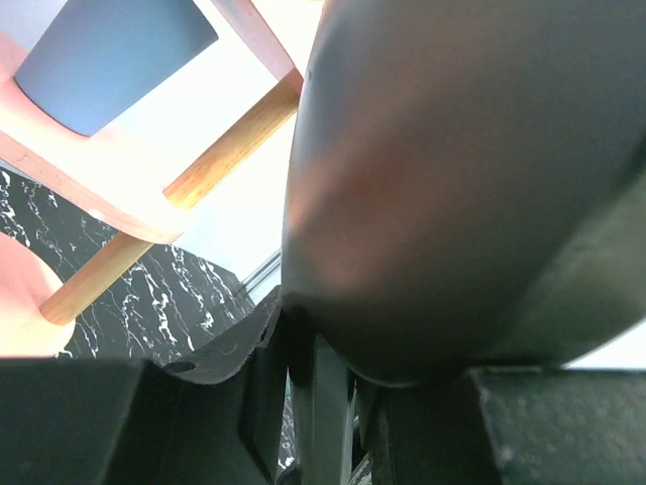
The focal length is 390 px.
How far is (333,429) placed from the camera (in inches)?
3.76

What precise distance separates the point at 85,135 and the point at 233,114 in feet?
1.401

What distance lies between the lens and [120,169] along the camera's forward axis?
0.316m

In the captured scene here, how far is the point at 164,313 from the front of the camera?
60.9 cm

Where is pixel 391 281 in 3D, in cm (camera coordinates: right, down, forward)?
(1.1, 0.6, 6.2)

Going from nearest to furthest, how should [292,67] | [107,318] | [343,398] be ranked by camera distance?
[343,398], [292,67], [107,318]

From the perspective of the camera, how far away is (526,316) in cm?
4.8

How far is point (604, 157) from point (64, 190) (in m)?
0.279

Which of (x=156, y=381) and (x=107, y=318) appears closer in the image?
(x=156, y=381)

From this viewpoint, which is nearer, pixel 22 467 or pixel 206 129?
pixel 22 467

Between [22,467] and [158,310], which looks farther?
[158,310]

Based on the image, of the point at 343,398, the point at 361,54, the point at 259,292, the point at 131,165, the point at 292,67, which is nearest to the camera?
the point at 361,54

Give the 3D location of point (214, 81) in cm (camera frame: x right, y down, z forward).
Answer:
(-17.8, -26.7, 63.4)

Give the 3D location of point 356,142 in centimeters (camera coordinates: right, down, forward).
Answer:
(0.6, -1.8, 7.0)

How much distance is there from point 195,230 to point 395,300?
2.768 ft

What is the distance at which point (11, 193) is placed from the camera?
0.514 metres

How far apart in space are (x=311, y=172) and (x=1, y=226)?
524mm

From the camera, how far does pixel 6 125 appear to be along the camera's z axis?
0.220 meters

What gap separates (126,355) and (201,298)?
0.951ft

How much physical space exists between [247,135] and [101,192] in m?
0.138

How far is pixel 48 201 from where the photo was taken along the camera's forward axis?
57.3 cm

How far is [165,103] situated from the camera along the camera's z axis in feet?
2.015

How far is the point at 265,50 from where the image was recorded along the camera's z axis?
320mm
